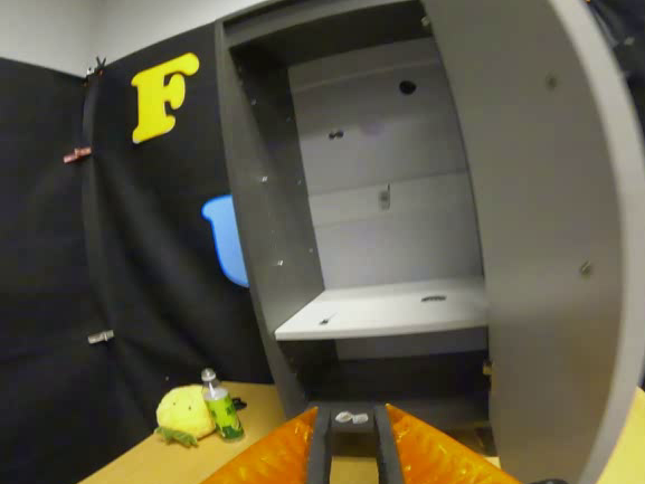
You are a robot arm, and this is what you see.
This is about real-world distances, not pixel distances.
From the point at (x=287, y=386), how far is the point at (x=122, y=85)?

120.2 centimetres

How far does the point at (x=218, y=454) lie from the point of view of this shot?

62.9 centimetres

What depth does the camera see the pale shelf at (x=395, y=310) at?

55.4 centimetres

Who is nearer to the camera, the grey shoe cabinet at (x=262, y=206) or the yellow plush toy at (x=183, y=415)?

the grey shoe cabinet

